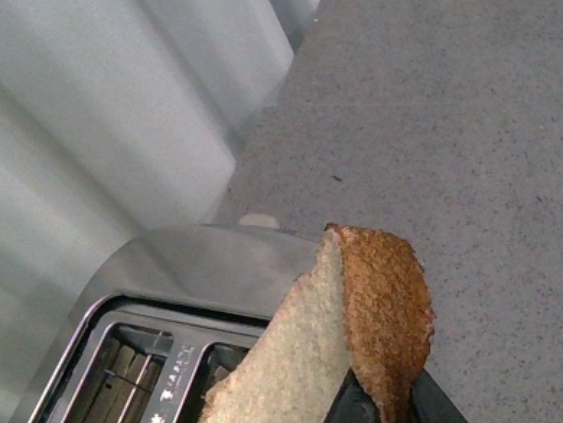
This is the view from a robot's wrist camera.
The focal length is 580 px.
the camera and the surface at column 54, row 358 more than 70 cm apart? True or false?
False.
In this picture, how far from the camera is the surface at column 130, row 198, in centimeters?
About 49.5 cm.
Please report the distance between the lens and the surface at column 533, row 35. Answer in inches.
Looks like 19.9 in.
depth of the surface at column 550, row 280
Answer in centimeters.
That's 37.3 cm.
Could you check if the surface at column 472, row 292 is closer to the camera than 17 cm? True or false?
False.
